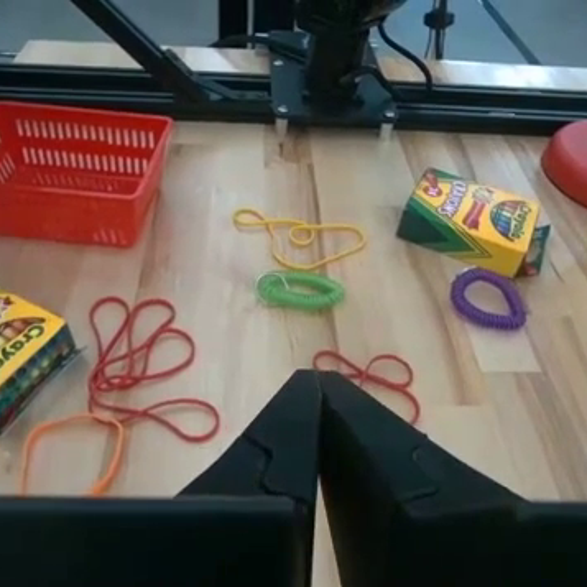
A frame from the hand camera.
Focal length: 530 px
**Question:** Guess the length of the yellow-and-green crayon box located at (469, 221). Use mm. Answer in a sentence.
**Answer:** It's about 115 mm long.

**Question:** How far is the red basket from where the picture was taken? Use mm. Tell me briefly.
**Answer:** 460 mm or so.

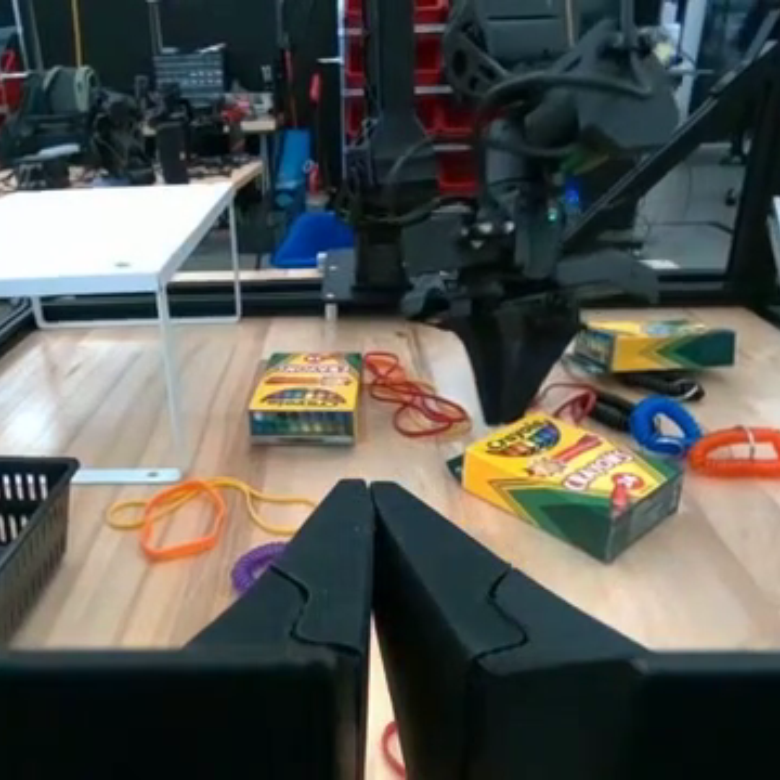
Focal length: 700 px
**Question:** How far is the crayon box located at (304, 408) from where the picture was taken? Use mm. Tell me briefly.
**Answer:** 473 mm or so.

